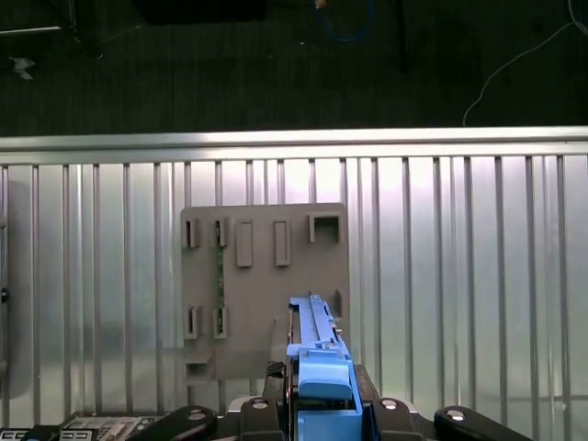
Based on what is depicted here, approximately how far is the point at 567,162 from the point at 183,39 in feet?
3.966

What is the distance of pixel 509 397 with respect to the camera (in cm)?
46.0

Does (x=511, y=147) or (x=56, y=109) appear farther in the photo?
(x=56, y=109)

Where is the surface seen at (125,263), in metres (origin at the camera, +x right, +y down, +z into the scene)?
(-0.214, 0.048, 0.459)

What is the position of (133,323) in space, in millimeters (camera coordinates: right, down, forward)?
(-204, 126, 459)

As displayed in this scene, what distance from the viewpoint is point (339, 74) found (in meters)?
1.245

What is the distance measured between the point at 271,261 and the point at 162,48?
111.6cm

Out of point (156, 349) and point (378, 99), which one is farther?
point (378, 99)

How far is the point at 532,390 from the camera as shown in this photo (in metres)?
0.460

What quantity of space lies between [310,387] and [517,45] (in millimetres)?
1538

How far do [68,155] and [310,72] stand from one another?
96.3 centimetres

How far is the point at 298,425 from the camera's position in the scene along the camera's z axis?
115mm

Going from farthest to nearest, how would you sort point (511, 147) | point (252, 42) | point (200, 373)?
1. point (252, 42)
2. point (511, 147)
3. point (200, 373)

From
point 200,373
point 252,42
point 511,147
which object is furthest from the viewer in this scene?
point 252,42

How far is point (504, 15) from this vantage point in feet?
4.129

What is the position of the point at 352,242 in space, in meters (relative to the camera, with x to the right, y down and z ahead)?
(0.073, 0.021, 0.460)

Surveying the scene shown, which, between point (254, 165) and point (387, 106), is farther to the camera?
point (387, 106)

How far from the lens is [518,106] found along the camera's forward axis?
1257mm

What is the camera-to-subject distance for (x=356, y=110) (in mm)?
1248

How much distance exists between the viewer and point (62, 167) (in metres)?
0.461

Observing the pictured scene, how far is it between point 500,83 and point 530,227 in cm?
102.8

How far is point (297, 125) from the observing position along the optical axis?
1247mm

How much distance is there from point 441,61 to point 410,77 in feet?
0.412
